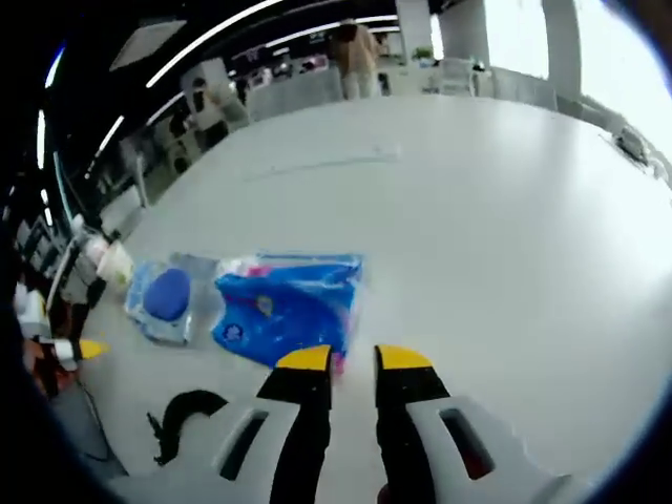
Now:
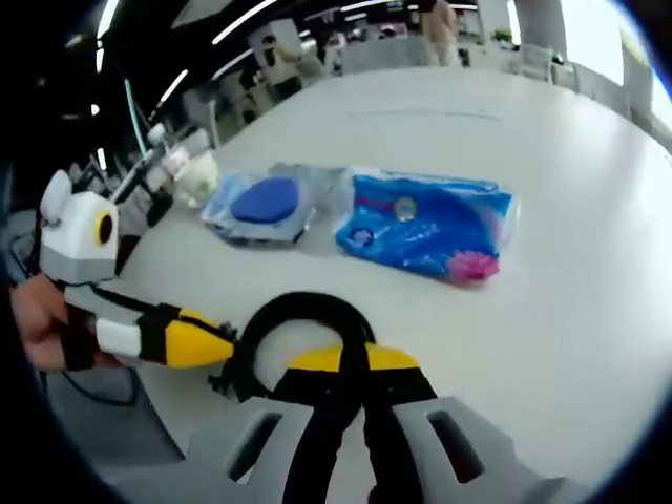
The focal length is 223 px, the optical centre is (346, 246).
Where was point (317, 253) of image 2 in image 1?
[205, 347]
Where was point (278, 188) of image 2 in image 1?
[174, 283]
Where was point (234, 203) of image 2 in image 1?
[145, 296]
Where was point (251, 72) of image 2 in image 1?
[181, 118]
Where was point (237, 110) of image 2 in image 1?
[170, 158]
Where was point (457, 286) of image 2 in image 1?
hidden
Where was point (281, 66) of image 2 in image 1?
[209, 110]
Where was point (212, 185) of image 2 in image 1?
[128, 277]
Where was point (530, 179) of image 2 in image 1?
[414, 232]
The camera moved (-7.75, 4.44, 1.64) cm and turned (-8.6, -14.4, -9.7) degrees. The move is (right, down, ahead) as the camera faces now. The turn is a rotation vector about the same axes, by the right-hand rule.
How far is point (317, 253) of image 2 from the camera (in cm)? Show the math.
Match in image 1: (205, 347)
Lens distortion: too large to triangulate
Depth by eye: about 19.2 cm
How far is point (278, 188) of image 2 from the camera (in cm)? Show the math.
Match in image 1: (174, 283)
Lens distortion: too large to triangulate
Depth by eye: about 25.7 cm
